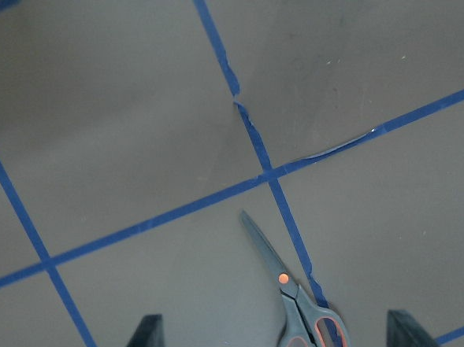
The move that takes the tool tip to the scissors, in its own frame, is 47 millimetres to the right, 116 millimetres down and 207 millimetres forward.
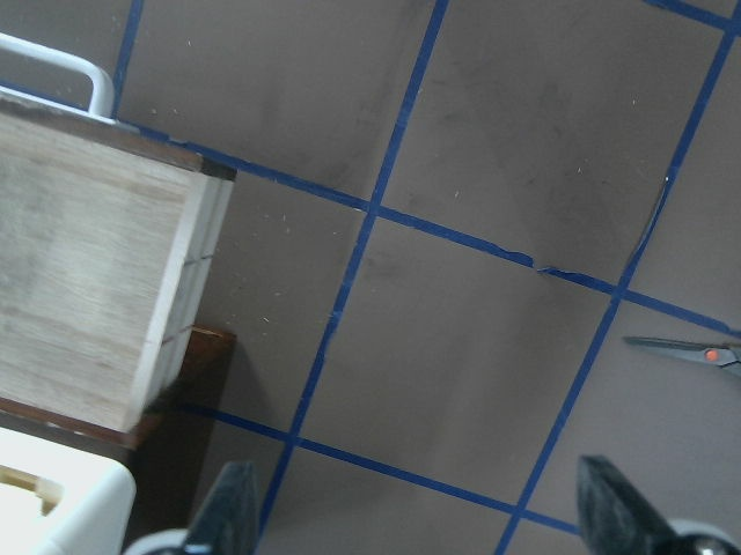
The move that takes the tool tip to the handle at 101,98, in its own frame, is 177 millimetres to the left, 149 millimetres up and 178 millimetres forward.
